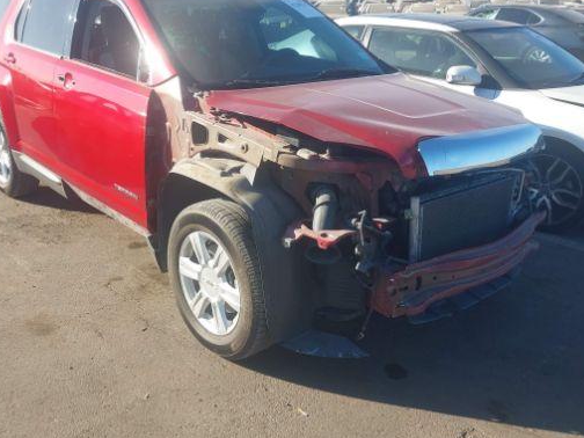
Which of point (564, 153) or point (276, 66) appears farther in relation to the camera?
point (564, 153)

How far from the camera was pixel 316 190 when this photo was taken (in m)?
3.23

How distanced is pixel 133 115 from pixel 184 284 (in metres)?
1.07

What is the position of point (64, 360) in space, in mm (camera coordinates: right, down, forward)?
(-1268, 791, 3625)

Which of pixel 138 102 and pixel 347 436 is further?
pixel 138 102

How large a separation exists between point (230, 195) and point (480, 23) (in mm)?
4560

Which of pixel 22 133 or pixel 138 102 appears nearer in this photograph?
pixel 138 102

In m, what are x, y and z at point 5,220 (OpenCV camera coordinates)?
(-2.52, 0.02, 5.68)

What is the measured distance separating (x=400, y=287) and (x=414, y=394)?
0.65 m

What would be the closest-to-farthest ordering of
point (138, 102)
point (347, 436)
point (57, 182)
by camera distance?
point (347, 436) → point (138, 102) → point (57, 182)

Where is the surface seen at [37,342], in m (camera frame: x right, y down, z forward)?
(-1.49, 0.72, 3.80)

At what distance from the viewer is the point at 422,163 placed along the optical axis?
10.1 feet

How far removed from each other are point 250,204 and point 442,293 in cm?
106

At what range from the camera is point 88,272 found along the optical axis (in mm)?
4720

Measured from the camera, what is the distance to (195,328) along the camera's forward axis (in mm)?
3759

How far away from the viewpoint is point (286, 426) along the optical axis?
3.17m

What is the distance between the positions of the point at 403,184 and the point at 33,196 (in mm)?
4319

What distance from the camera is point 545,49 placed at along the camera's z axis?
6.72 meters

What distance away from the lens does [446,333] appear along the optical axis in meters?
4.05

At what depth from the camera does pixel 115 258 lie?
4.97 m

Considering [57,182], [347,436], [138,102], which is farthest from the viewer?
[57,182]

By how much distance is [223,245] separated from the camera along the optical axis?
337cm

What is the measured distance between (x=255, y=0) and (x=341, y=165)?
2.12 m
